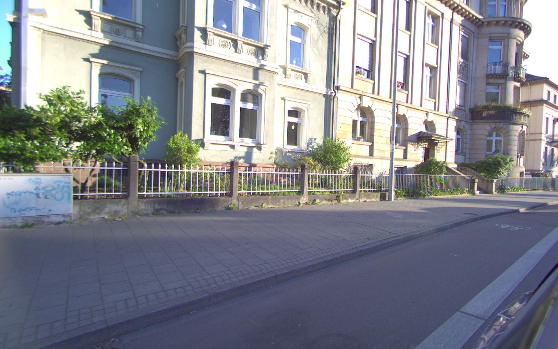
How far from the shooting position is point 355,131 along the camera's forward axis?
1937 centimetres

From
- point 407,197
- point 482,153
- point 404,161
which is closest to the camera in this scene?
point 407,197

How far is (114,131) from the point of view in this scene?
644 cm

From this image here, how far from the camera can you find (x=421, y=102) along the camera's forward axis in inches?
785

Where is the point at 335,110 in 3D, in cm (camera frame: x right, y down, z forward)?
(315, -305, 1518)

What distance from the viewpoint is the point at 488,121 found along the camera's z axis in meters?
23.7

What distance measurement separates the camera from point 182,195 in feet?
25.8

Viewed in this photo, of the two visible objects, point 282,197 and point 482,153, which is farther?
point 482,153

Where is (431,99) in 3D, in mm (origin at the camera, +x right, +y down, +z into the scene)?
(11176, -4929, 20683)

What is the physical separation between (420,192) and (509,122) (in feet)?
54.8

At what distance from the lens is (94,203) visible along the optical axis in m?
6.33

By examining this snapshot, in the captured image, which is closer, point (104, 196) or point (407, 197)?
point (104, 196)

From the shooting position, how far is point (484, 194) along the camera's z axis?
16704 millimetres

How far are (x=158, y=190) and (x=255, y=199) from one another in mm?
2795

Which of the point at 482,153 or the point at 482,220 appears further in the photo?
the point at 482,153

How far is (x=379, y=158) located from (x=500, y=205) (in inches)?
261

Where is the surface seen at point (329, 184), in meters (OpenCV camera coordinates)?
(2.05, 0.49, 10.96)

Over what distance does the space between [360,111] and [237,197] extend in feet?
37.5

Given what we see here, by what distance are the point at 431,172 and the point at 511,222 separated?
23.6 ft

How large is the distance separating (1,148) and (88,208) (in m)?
1.80

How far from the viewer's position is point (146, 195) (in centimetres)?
747

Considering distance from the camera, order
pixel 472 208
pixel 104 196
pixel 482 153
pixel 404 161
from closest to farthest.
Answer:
pixel 104 196 < pixel 472 208 < pixel 404 161 < pixel 482 153

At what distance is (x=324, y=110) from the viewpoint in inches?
591
